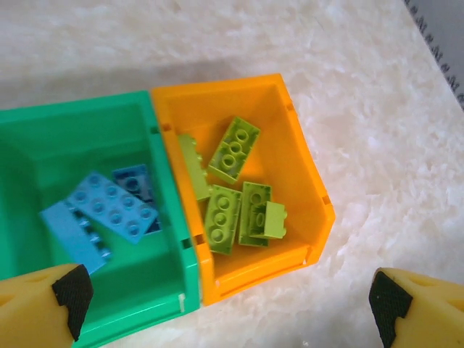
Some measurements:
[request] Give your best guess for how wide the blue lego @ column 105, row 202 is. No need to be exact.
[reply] 0.03m
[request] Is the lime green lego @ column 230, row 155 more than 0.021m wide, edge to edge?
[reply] yes
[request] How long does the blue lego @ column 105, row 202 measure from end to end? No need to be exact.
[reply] 0.06m
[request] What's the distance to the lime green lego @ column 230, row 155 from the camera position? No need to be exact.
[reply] 0.29m
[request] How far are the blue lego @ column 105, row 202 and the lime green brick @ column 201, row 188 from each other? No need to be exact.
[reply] 0.08m
